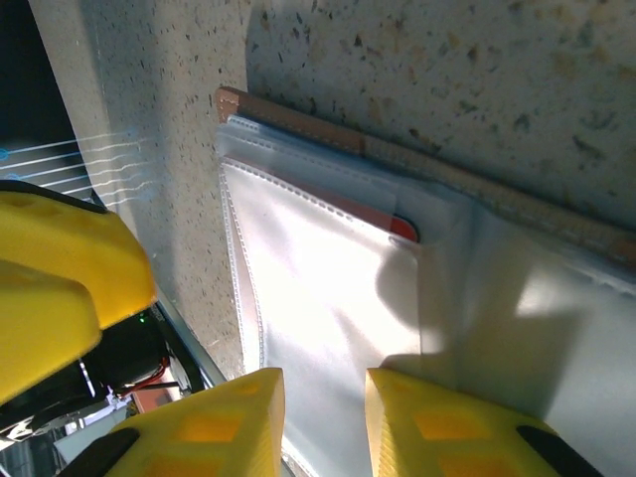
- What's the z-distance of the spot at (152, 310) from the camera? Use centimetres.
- About 39.6 centimetres
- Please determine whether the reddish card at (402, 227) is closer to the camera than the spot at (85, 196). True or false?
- True
